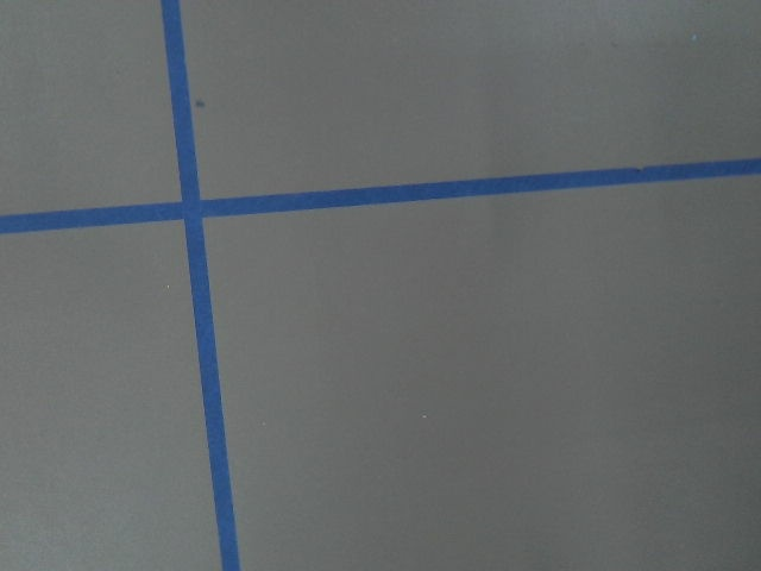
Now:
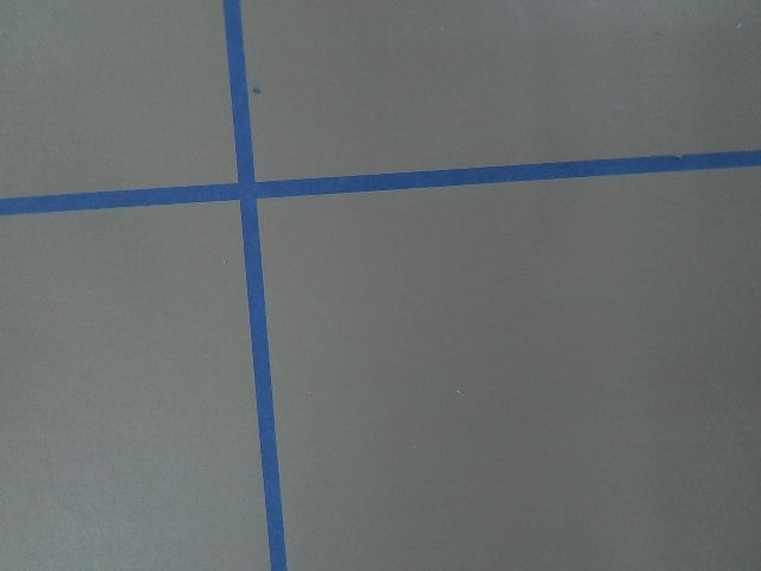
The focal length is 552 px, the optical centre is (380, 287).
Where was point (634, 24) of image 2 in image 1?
[590, 35]
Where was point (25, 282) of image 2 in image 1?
out of view
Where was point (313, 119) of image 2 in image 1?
[261, 133]
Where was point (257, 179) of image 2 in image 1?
[202, 197]
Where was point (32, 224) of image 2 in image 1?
out of view
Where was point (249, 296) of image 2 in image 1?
[196, 323]
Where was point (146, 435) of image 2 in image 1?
[85, 478]
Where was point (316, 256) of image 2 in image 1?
[268, 278]
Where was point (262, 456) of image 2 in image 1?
[213, 494]
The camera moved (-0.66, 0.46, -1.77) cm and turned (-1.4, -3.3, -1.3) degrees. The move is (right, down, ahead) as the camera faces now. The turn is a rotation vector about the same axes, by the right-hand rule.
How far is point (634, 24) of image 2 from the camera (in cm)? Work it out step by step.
Match in image 1: (590, 35)
Lens distortion: small
With the camera's turn undone = (590, 35) rotated by (1.4, 3.3, 1.3) degrees = (636, 17)
Shift in y = 17 - 24 = -7 px, too small to triangulate
Estimated depth ≈ 34.0 cm
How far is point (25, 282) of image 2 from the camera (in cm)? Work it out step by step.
Match in image 1: out of view, so can't triangulate
Estimated depth ≈ 33.5 cm
